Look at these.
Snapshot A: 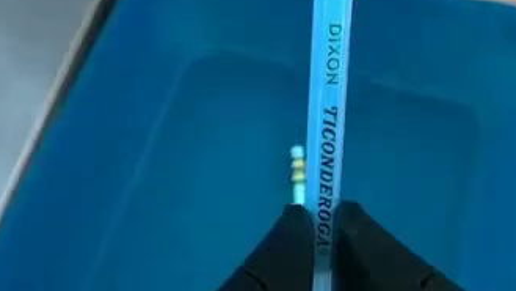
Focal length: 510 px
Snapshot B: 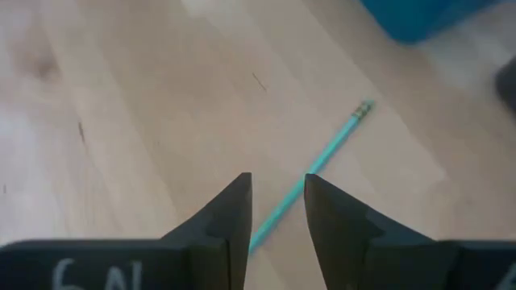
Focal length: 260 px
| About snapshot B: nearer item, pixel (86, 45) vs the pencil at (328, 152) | the pencil at (328, 152) |
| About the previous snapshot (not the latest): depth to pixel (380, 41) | 9.6 inches |
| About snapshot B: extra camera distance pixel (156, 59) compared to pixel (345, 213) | 7.0 inches |
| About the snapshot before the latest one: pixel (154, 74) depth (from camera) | 10.6 inches |
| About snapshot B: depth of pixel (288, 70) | 8.8 inches |
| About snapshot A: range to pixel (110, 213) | 9.9 inches |
